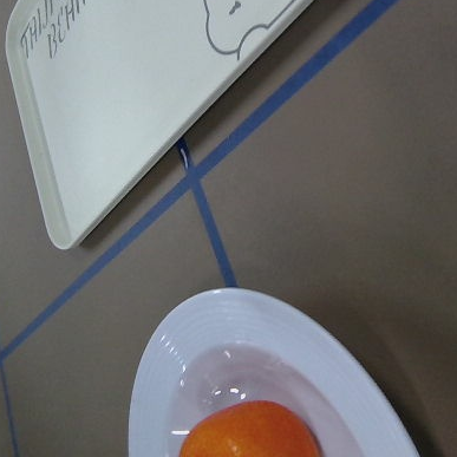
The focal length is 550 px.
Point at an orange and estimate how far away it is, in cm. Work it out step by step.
Pixel: (260, 428)
Edges: (193, 428), (308, 428)
Apparent size = 308 - 193 = 115 px
True size ≈ 5.9 cm
Depth = focal length · true size / apparent size = 550 · 5.9 / 115 = 28.2 cm
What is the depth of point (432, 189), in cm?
24.6
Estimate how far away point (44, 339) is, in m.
0.53
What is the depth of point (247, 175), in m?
0.33
